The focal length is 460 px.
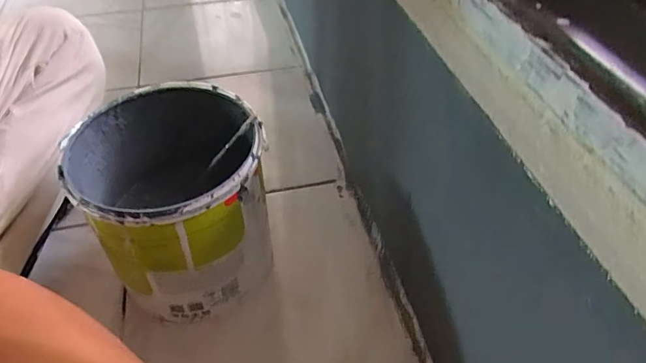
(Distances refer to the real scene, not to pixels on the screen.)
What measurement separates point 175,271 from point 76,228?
0.813 feet

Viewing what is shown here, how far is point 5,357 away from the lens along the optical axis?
26.2cm

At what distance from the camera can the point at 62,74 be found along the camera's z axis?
526 mm

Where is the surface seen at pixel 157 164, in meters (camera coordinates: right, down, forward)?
(-0.190, -0.020, 0.534)

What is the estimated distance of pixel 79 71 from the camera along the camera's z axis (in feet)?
1.82

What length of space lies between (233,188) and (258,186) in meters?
0.05

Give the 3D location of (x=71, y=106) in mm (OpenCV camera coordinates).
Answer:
(-296, -89, 545)

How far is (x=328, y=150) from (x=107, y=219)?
1.405 ft

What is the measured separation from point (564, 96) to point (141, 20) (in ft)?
3.16

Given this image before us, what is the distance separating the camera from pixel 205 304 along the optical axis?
0.49 metres

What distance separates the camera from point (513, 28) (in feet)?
1.04

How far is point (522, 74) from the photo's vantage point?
1.015 feet

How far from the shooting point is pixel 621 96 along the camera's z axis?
24.2 centimetres

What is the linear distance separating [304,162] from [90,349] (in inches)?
20.40

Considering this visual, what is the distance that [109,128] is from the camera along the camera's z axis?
48.1 cm

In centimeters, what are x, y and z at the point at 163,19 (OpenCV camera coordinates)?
(-34.7, -35.1, 100.7)

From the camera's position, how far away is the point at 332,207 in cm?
67.6

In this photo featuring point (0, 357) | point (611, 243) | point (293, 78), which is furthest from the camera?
point (293, 78)

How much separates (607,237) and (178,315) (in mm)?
416

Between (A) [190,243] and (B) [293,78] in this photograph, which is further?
(B) [293,78]

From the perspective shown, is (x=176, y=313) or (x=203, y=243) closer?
(x=203, y=243)

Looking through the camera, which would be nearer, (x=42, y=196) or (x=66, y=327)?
(x=66, y=327)

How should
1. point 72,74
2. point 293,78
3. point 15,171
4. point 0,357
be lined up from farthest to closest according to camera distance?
point 293,78 → point 72,74 → point 15,171 → point 0,357
